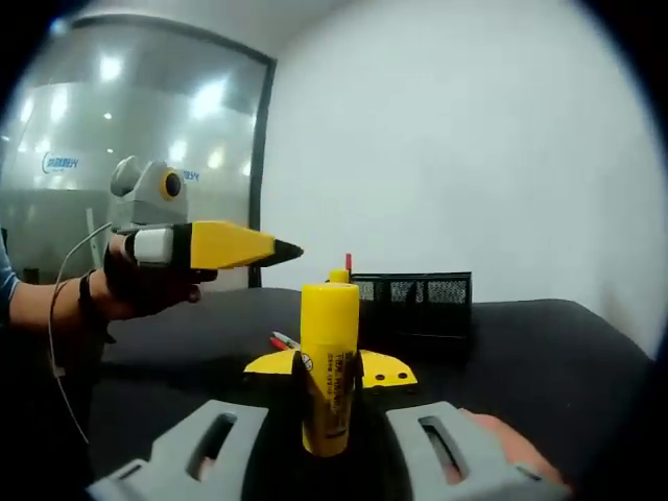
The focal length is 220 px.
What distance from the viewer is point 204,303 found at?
22.54 inches

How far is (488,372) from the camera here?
162 mm

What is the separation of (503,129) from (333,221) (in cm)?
63.5

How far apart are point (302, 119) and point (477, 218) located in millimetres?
844

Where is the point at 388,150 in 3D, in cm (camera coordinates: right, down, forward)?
(17.9, -31.2, 63.3)

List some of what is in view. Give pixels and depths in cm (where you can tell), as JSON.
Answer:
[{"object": "red pen", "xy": [348, 260], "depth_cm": 36.3}, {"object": "glass wall", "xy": [126, 126]}, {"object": "black table", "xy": [544, 365]}, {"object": "yellow glue stick", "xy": [328, 361], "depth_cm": 9.6}, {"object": "black mesh holder", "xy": [415, 297]}]

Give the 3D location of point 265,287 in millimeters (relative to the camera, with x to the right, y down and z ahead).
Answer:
(-311, 178, 995)

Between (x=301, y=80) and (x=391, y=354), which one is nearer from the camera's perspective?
(x=391, y=354)

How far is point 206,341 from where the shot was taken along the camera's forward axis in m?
0.28

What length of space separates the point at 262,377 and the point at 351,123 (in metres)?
0.83

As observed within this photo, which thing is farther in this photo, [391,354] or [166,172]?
[391,354]

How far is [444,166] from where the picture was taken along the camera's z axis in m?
0.53

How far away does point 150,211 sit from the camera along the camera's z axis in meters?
0.14

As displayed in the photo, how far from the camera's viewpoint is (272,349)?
0.28 m

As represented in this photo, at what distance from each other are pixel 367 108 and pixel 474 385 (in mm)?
830

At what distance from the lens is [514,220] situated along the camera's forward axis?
1.334 ft

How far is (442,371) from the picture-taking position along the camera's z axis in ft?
0.63
